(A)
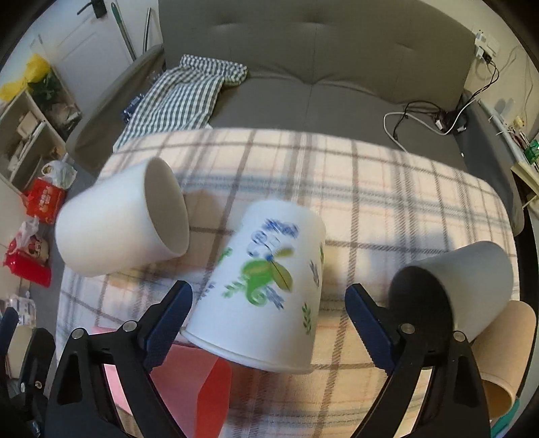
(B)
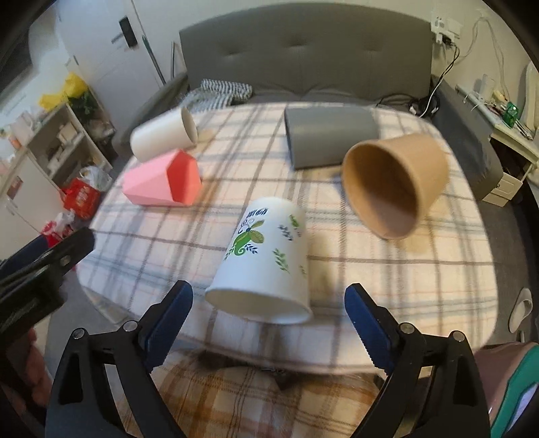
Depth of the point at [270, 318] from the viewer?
approx. 5.9 inches
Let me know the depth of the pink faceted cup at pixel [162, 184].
approx. 7.6 inches
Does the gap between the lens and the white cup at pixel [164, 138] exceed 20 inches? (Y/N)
N
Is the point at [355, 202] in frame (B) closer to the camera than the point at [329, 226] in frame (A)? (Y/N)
N
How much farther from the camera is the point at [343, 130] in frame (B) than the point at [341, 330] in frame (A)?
2.4 inches
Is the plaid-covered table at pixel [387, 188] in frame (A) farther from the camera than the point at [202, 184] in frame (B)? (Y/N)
N
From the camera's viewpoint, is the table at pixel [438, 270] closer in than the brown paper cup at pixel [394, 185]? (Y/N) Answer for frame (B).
Y
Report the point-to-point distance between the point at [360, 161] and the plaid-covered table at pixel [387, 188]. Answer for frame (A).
approx. 1.4 inches
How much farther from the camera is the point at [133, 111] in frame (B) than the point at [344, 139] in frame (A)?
39.6 inches
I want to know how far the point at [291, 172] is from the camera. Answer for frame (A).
approx. 6.9 inches
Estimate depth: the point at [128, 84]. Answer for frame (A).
approx. 18.5 inches
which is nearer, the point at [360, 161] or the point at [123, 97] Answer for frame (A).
the point at [360, 161]
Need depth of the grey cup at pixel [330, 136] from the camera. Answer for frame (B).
approx. 7.4 inches
